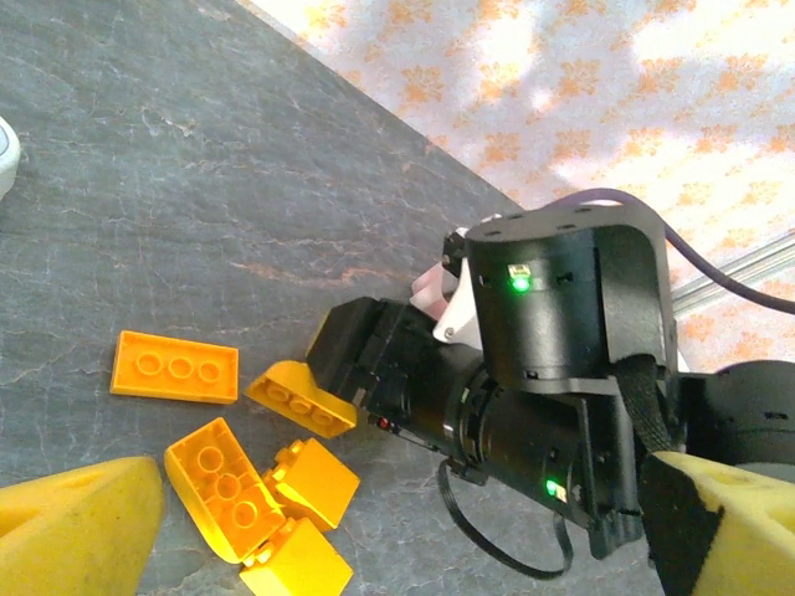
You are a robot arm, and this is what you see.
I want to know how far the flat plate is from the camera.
~26.4cm

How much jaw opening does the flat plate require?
~3.3cm

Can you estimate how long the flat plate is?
~6.5cm

